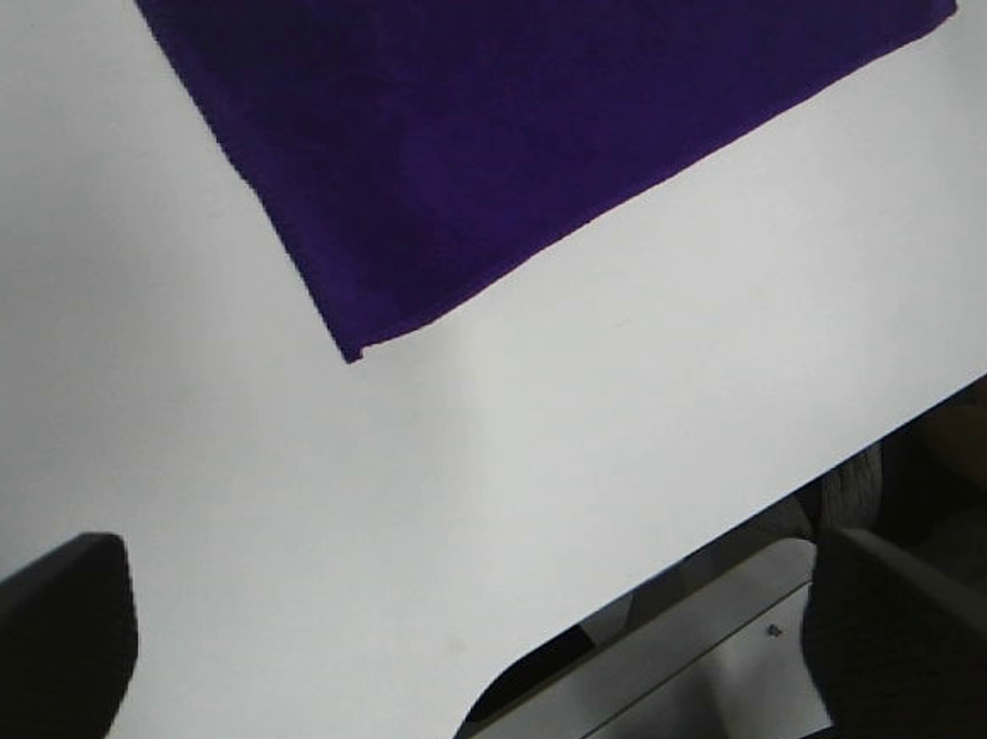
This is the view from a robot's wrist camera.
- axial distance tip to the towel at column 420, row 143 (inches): 5.8
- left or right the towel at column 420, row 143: left
